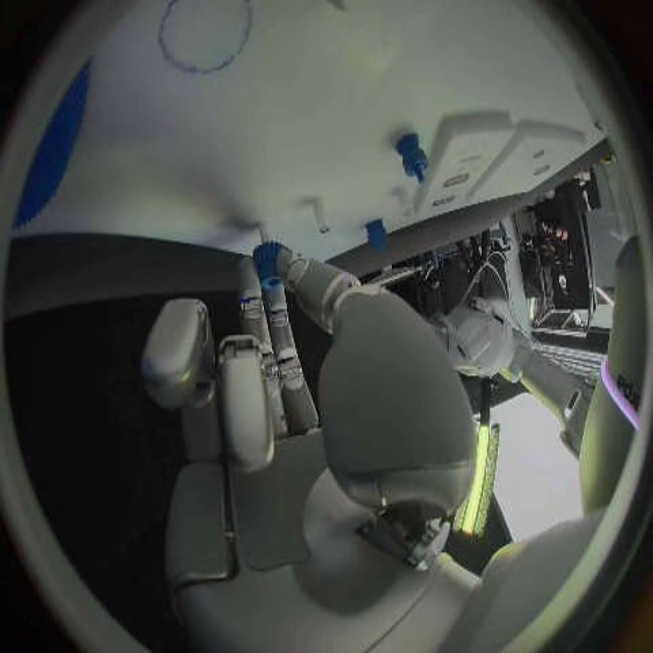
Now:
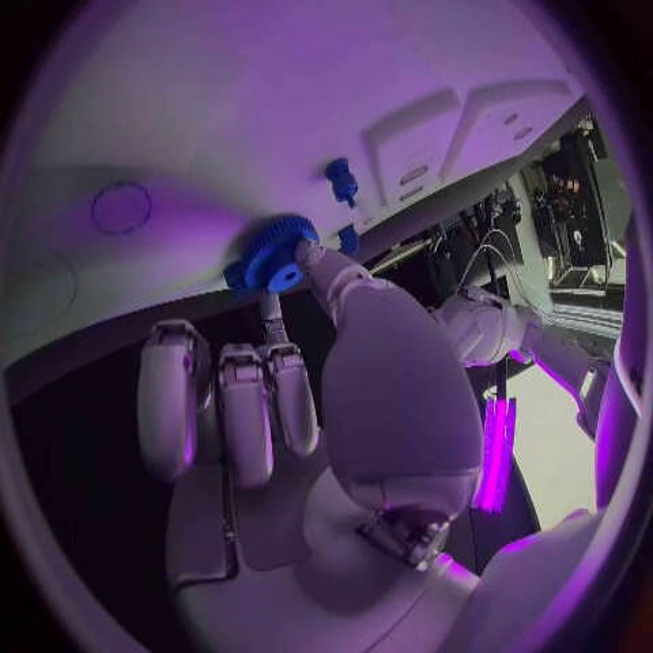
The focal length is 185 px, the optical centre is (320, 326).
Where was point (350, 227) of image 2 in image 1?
[378, 222]
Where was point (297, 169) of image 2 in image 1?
[384, 121]
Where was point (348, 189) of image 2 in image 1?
[420, 164]
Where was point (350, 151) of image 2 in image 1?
[425, 131]
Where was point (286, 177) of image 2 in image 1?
[371, 124]
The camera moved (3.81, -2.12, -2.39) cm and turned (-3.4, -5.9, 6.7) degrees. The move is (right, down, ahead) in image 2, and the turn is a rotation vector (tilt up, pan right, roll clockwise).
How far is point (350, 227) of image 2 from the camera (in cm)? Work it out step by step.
Match in image 1: (378, 222)
Lens distortion: too large to triangulate
Depth by eye ≈ 19.0 cm
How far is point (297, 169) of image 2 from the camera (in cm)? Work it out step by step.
Match in image 1: (384, 121)
Lens distortion: too large to triangulate
Depth by eye ≈ 7.8 cm
